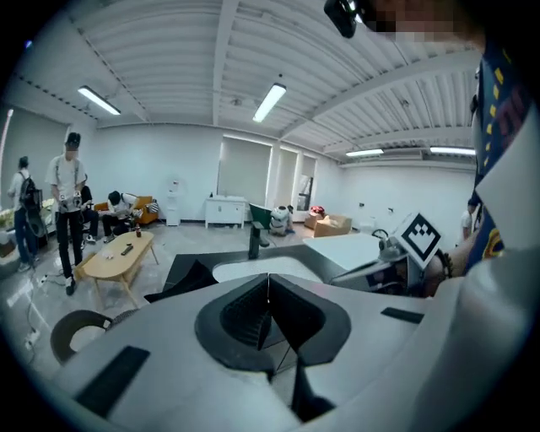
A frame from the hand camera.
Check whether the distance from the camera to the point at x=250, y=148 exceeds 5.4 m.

no

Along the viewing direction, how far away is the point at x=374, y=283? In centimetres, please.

approximately 13.7 cm

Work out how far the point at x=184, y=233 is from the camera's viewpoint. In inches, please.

approximately 102.0 in

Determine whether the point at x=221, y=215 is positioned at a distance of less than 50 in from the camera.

no

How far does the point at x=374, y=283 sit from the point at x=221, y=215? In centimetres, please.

approximately 330.8 cm

